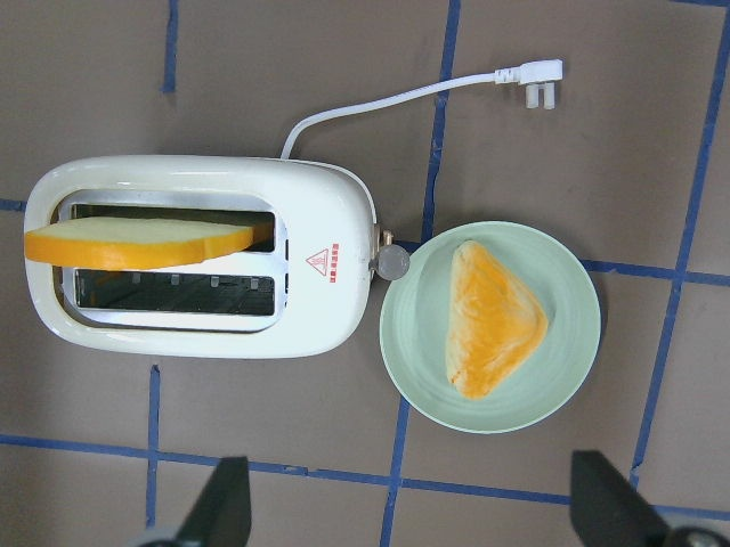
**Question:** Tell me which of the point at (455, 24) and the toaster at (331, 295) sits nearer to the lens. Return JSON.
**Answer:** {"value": "toaster at (331, 295)"}

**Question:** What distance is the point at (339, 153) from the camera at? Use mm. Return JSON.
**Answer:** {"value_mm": 475}

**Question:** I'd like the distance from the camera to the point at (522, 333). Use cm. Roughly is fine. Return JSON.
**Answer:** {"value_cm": 46}

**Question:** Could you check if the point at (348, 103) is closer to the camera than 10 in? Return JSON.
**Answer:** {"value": false}

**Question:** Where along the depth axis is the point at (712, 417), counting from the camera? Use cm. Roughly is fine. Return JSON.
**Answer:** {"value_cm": 51}

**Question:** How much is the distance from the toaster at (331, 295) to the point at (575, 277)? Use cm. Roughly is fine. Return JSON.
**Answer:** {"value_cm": 25}

